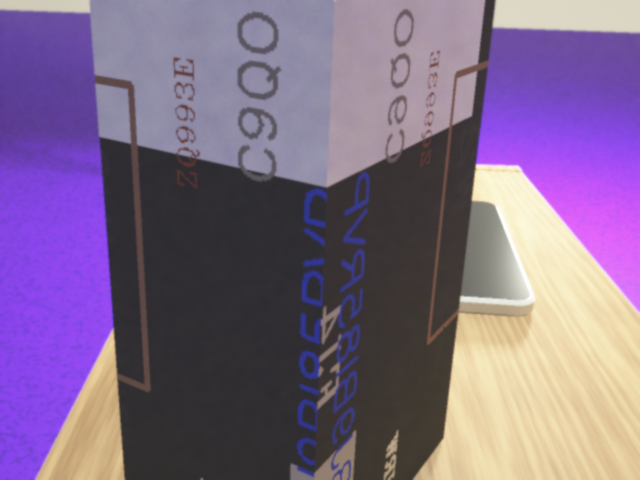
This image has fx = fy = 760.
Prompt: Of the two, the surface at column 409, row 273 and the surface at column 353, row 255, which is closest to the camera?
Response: The surface at column 353, row 255

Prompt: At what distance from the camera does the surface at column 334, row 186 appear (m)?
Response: ~0.150 m

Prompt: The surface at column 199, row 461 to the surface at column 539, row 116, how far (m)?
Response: ~2.463 m

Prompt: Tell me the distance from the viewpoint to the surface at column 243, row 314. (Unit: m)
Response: ~0.169 m

